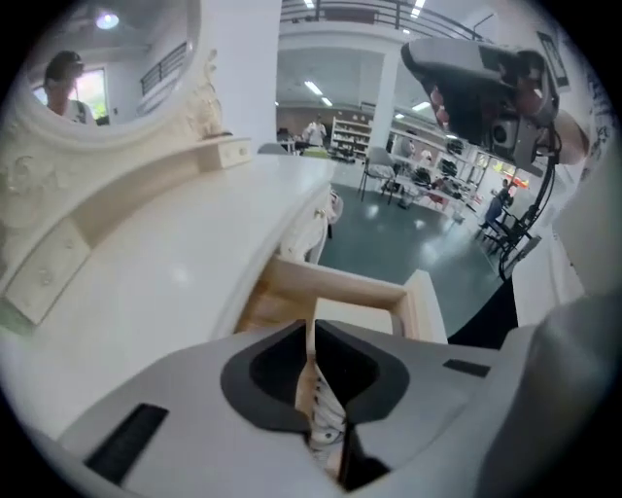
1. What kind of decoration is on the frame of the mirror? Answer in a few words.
Ornate raised carvings
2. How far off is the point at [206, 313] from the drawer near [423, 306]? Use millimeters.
259 mm
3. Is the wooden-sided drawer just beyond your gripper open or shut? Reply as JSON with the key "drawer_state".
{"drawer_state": "open"}
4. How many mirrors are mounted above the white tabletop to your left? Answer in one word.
One
